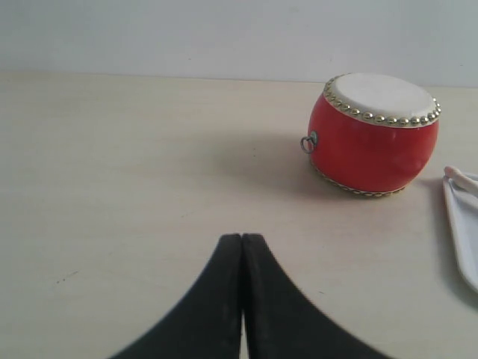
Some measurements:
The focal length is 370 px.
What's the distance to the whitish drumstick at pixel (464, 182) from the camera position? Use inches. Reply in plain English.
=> Somewhere near 16.7 inches.
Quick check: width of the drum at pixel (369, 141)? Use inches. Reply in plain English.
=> Just about 5.3 inches.
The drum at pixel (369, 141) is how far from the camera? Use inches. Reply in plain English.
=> That's 14.6 inches.
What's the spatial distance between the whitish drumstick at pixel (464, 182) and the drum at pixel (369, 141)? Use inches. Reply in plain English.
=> 5.7 inches
